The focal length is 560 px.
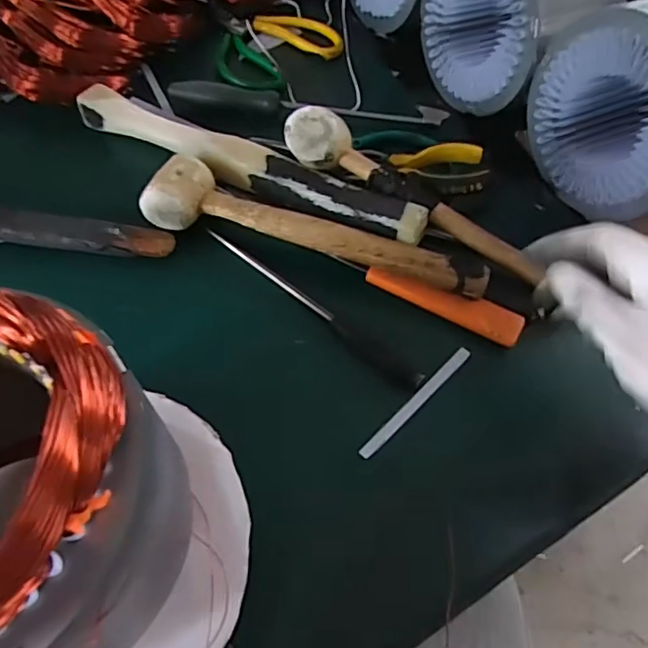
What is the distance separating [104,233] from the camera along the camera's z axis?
437mm

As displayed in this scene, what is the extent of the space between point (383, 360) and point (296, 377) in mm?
65

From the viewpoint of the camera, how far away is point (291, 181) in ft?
1.464

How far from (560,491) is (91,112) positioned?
1.604 feet

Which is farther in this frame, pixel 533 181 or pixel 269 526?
pixel 533 181

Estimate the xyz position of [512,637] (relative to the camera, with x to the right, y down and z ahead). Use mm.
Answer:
(168, 279, 501)

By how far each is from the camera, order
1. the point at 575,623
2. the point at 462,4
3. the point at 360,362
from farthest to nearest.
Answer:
the point at 575,623, the point at 462,4, the point at 360,362

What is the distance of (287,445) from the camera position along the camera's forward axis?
1.300ft

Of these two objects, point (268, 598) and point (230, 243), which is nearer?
point (268, 598)

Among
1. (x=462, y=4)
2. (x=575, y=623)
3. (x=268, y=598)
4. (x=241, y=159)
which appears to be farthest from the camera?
(x=575, y=623)

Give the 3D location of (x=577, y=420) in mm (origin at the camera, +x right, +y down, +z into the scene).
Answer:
(170, 65, 377)

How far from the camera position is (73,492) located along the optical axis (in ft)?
0.588

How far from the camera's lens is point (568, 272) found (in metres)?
0.310

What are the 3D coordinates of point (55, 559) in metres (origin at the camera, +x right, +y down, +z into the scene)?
(-0.089, 0.078, 0.188)

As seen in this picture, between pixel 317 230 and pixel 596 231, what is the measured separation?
0.193 m

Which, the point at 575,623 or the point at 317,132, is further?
the point at 575,623

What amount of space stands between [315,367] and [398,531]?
0.125 meters

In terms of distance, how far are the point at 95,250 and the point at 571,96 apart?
0.400m

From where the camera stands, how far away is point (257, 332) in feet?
1.347

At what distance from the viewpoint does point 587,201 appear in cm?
48.6

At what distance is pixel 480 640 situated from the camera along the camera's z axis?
488 mm

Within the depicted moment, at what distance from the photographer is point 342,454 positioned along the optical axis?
39.9 cm
